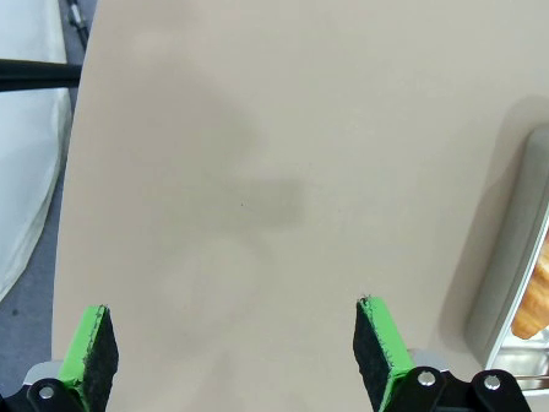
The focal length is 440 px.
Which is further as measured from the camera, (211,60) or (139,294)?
(139,294)

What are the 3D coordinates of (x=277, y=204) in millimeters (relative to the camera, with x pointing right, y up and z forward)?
(2, 1, 261)

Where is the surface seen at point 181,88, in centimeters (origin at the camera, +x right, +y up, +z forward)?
(-5.1, 6.5, 23.9)

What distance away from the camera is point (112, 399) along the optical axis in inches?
11.66

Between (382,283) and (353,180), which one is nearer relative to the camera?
(353,180)

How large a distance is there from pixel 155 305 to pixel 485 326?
220 millimetres

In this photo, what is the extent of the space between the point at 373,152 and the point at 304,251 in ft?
0.239

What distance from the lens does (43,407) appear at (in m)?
0.082

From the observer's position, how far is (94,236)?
25.9 cm

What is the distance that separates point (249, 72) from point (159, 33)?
2.18 inches

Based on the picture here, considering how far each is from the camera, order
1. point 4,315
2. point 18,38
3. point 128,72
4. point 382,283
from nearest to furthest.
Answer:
1. point 128,72
2. point 382,283
3. point 18,38
4. point 4,315

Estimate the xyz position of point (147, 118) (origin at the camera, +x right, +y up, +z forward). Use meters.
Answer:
(-0.072, 0.050, 0.242)

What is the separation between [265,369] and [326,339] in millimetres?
48

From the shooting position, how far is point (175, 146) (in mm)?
248

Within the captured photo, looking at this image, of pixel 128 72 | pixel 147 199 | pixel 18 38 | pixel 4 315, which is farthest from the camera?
pixel 4 315

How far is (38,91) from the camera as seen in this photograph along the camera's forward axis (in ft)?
2.992

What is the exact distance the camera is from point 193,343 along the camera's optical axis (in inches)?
11.21

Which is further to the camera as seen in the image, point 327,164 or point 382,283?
point 382,283

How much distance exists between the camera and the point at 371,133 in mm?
253

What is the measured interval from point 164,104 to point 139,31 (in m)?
0.045

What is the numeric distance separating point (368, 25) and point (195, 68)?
10.1cm

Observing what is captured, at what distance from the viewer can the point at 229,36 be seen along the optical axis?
23.2cm

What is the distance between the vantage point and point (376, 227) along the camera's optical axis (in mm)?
269
